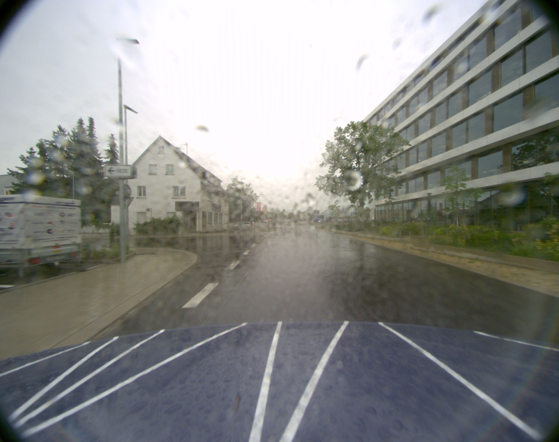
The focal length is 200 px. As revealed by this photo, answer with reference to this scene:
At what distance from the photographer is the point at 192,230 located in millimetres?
25575

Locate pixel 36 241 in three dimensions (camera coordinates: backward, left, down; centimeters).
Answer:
(-529, 658, 50)

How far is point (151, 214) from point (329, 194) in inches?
865

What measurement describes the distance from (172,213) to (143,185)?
189 inches

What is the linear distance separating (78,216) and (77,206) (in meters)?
0.31

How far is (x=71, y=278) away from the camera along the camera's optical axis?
5635 millimetres

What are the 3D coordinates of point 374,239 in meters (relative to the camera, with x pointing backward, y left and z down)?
(-17.06, -8.14, 1.37)

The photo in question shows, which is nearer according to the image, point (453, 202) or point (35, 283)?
point (35, 283)

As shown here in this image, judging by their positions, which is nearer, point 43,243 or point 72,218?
point 43,243

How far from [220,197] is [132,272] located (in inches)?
1090

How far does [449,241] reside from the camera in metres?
9.59

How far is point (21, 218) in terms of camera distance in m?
4.98

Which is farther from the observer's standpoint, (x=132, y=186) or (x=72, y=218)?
(x=132, y=186)

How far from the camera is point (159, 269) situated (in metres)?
6.99

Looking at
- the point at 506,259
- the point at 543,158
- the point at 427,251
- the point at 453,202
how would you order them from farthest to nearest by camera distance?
1. the point at 543,158
2. the point at 453,202
3. the point at 427,251
4. the point at 506,259

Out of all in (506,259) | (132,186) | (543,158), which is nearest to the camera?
(506,259)

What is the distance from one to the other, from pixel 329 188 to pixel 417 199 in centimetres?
2139

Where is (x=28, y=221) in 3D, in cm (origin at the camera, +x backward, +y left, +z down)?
(-512, 657, -5)

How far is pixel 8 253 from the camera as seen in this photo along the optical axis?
197 inches

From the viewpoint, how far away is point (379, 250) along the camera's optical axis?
37.0ft

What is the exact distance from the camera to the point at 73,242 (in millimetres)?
6208

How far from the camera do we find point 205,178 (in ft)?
89.9

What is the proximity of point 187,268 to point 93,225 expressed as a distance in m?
4.69
